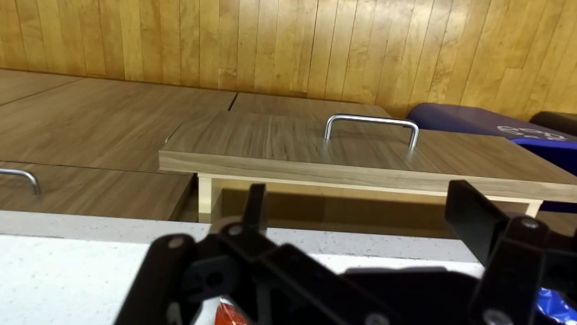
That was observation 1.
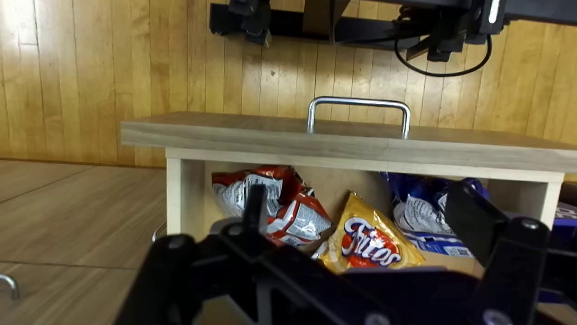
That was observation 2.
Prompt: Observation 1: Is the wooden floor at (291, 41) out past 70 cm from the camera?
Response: yes

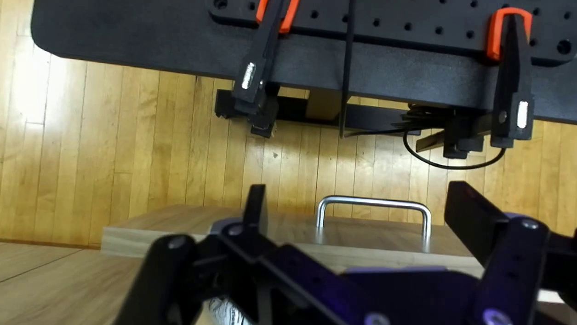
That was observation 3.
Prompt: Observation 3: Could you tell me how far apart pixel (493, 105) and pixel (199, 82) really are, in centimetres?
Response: 93.6 cm

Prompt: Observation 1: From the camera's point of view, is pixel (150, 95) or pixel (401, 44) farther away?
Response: pixel (401, 44)

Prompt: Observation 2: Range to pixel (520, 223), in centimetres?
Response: 11.0 cm

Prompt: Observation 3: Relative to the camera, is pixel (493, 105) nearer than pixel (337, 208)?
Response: yes

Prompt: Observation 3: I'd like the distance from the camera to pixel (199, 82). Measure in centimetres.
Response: 105.9 cm

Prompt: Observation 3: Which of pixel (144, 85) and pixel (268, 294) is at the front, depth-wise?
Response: pixel (268, 294)

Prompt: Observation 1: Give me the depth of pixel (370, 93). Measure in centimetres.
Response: 109.7 cm

